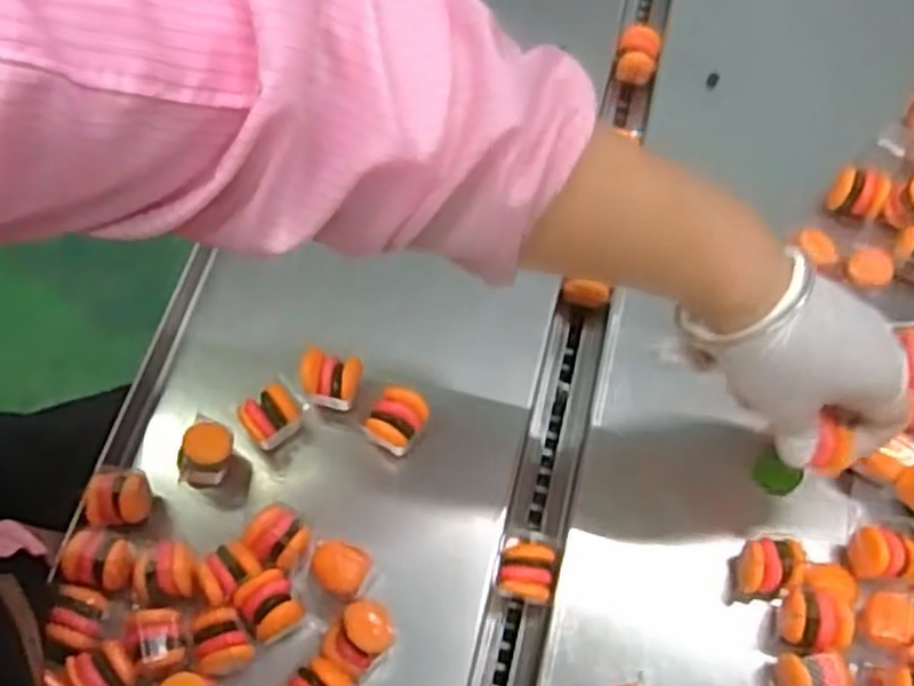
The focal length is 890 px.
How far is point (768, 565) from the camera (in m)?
0.470
